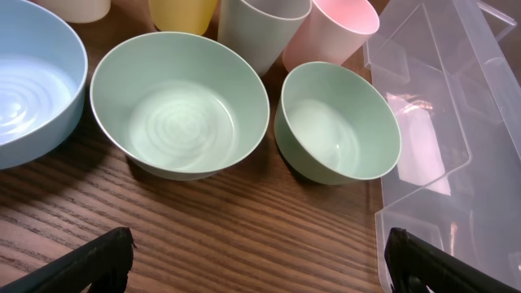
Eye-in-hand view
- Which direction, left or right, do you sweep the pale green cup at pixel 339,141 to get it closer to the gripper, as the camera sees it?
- left
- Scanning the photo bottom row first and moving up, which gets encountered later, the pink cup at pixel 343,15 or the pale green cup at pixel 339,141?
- the pink cup
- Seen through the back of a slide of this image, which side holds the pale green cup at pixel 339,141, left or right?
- left
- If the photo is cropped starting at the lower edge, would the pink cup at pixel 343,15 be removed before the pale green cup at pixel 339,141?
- no
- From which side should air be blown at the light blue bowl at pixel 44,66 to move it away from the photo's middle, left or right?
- right
